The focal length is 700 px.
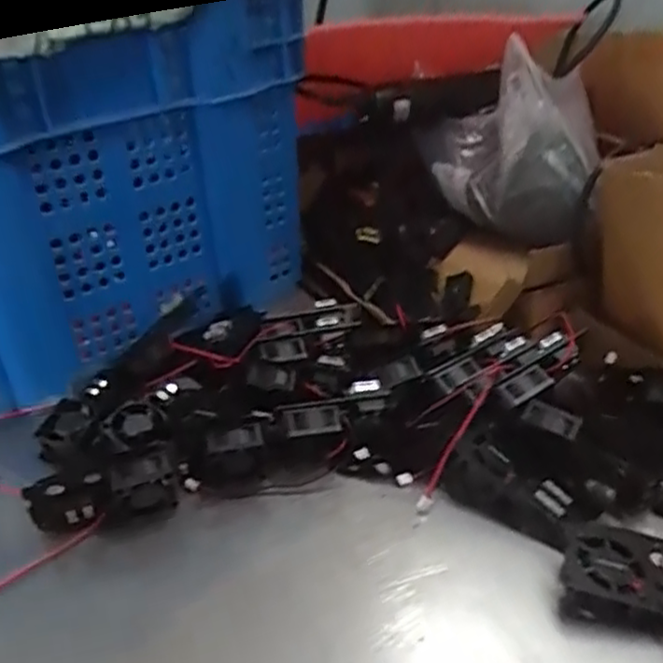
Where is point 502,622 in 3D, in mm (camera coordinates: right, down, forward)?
(96, 164, 395)

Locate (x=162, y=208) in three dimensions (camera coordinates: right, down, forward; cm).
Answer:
(-13.3, -9.7, 55.3)

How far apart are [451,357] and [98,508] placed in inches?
10.47

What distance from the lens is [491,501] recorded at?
1.477 feet

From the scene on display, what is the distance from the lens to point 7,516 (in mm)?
590

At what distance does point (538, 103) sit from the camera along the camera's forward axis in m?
0.52

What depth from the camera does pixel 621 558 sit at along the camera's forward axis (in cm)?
40.0

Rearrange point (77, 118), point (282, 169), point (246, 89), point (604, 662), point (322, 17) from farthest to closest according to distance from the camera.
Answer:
point (322, 17)
point (282, 169)
point (246, 89)
point (77, 118)
point (604, 662)

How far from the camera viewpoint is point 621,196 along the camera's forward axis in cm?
52.2

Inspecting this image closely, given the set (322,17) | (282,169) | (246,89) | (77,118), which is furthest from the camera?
(322,17)

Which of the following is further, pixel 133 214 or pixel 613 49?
pixel 613 49

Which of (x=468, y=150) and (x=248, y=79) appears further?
(x=468, y=150)

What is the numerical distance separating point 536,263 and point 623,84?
186mm

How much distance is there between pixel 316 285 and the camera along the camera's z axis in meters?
0.71

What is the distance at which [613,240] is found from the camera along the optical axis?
21.24 inches

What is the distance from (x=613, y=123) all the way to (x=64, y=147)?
18.63 inches

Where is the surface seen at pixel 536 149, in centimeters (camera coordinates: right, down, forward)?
(16.2, -14.4, 55.7)

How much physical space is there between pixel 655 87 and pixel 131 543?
53.0 cm

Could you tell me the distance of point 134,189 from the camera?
53.4 centimetres

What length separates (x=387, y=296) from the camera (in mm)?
650

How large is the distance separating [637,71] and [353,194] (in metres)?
0.27

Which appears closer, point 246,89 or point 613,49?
point 246,89

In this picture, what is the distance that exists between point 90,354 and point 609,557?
425mm
